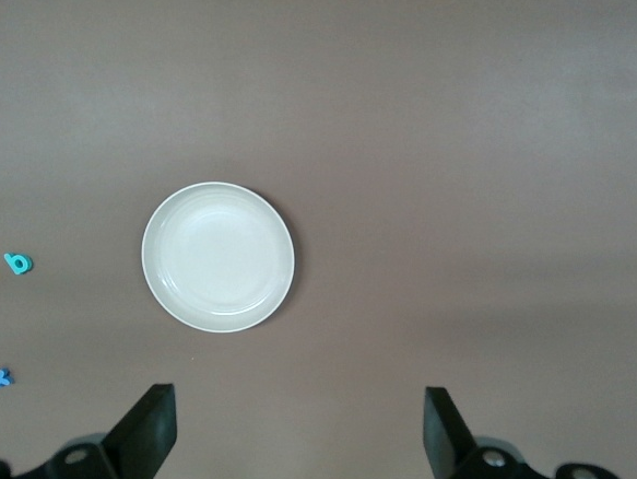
Between pixel <335, 196> and the beige plate at <216, 257>, the distance is 7 inches.
In camera coordinates, the beige plate at <216, 257> has a depth of 22 inches.
From the lens, pixel <591, 308> is about 22 inches away.
Pixel <591, 308> and pixel <614, 18> are 15 inches apart.
The depth of pixel <98, 231> is 23 inches.
Pixel <128, 125> is at a depth of 22 inches.
Pixel <280, 401> lies at roughly 24 inches from the camera.
The depth of pixel <614, 18> is 20 inches.
